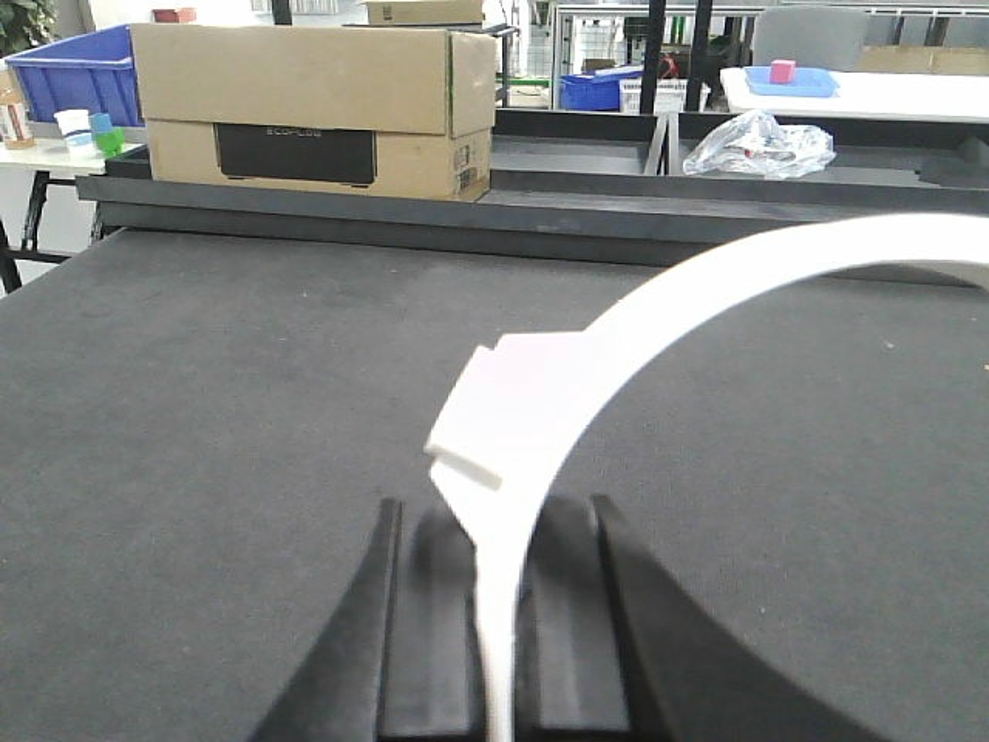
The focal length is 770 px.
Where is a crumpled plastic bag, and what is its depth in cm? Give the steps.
Pixel: (756, 144)
Edge pixels: (701, 142), (834, 148)
Apparent size = √((834 - 701)² + (148 - 142)²) = 133 px
True size ≈ 27.0 cm
Depth = focal length · true size / apparent size = 770 · 27.0 / 133 = 156.3 cm
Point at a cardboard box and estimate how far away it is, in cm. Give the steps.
Pixel: (316, 102)
Edge pixels: (141, 109), (495, 115)
Apparent size = √((495 - 141)² + (115 - 109)²) = 354 px
True size ≈ 53.5 cm
Depth = focal length · true size / apparent size = 770 · 53.5 / 354 = 116.4 cm
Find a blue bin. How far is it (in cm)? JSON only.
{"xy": [70, 70], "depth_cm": 187.3}
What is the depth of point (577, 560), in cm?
9.6
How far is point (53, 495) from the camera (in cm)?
63.8
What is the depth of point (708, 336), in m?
0.87
